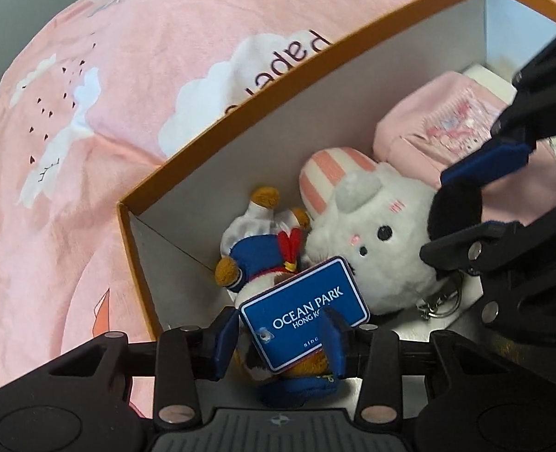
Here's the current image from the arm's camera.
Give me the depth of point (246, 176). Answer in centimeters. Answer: 20.2
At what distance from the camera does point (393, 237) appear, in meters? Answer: 0.157
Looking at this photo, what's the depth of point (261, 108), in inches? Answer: 6.8
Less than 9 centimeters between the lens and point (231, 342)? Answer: no
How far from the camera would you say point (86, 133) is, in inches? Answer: 13.1
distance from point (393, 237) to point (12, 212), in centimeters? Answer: 50.7
